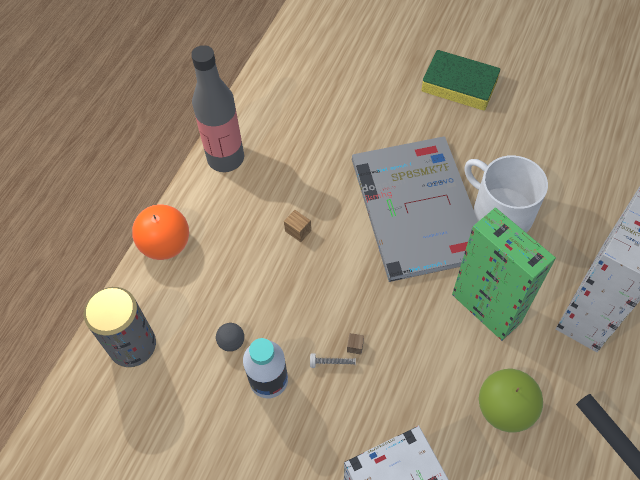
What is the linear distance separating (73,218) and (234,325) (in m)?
1.187

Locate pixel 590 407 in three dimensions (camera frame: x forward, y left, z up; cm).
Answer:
(89.8, -32.7, -20.3)

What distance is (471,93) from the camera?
3.934ft

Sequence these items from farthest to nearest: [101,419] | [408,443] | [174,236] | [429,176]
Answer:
1. [429,176]
2. [174,236]
3. [101,419]
4. [408,443]

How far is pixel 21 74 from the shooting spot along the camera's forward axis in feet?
7.549

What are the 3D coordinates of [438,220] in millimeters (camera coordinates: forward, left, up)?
(1101, -176, 29)

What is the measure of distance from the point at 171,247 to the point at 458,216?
0.422m

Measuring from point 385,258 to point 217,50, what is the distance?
1467 mm

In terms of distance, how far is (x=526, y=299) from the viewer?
92.3 cm

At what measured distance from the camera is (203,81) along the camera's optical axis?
3.317 ft

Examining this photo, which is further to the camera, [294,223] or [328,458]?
[294,223]

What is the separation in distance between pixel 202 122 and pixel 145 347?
1.080 feet

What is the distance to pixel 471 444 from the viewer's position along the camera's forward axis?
0.952m

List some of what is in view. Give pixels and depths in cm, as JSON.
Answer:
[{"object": "ball", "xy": [230, 337], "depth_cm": 99.2}, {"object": "mug", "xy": [509, 188], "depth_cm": 113.7}]

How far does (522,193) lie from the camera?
1.130 metres

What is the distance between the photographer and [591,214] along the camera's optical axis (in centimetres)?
111.8

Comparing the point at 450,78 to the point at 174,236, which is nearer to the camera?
the point at 174,236

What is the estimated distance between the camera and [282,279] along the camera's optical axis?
107.5cm
